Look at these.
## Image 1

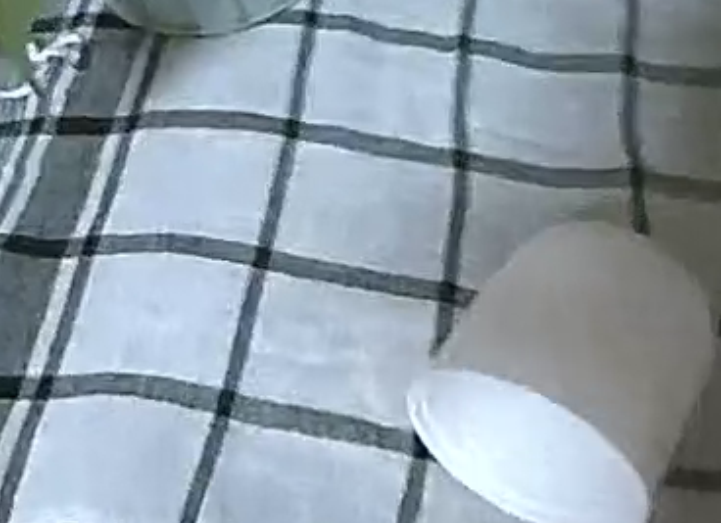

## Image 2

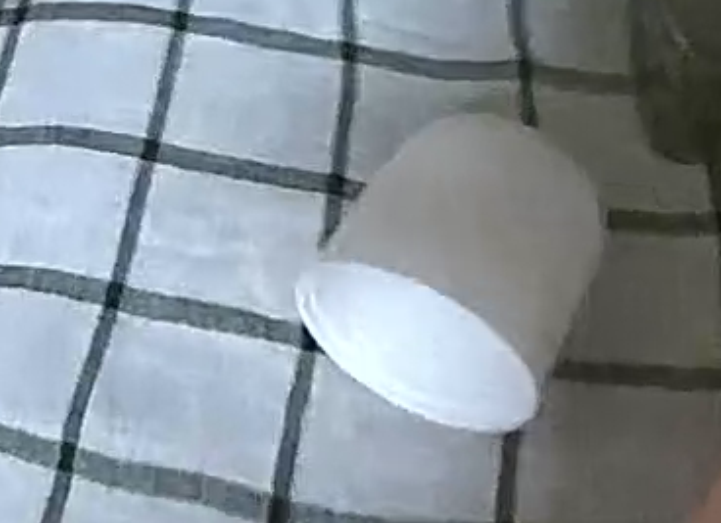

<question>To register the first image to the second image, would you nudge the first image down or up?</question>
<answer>Up.</answer>
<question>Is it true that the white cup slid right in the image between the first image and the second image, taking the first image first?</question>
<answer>No.</answer>
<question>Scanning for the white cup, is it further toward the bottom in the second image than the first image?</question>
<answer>No.</answer>
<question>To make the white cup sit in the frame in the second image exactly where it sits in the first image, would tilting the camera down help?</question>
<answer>No.</answer>
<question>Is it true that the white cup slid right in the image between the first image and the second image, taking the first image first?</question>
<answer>No.</answer>
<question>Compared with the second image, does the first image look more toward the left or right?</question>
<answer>Left.</answer>
